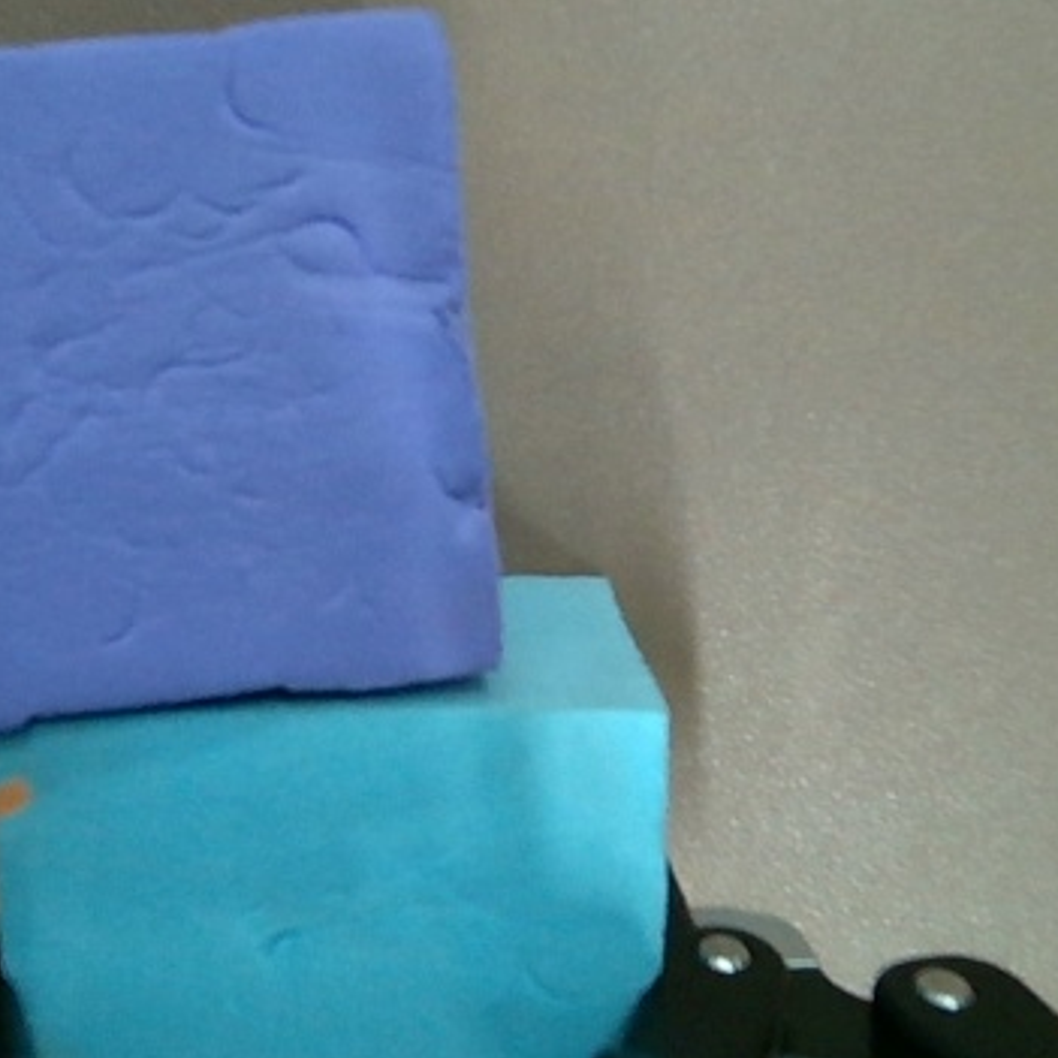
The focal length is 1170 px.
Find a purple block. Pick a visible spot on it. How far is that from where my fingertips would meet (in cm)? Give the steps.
Where the fingertips would meet: pixel (376, 839), depth: about 16.4 cm
Purple block: pixel (134, 432), depth: about 9.5 cm
Forward = object depth - fingertip depth = 9.5 - 16.4 = -6.9 cm
Right of the fingertips: about -1.5 cm
Down from the fingertips: about -5.8 cm
Straight-line distance = sqrt(forward^2 + right^2 + down^2) = sqrt((-6.9)^2 + (-1.5)^2 + (-5.8)^2) = 9.1 cm
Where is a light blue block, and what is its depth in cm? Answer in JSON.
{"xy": [363, 914], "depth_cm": 10.0}
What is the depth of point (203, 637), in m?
0.10
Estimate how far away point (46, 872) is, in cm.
9.8
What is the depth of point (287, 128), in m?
0.09
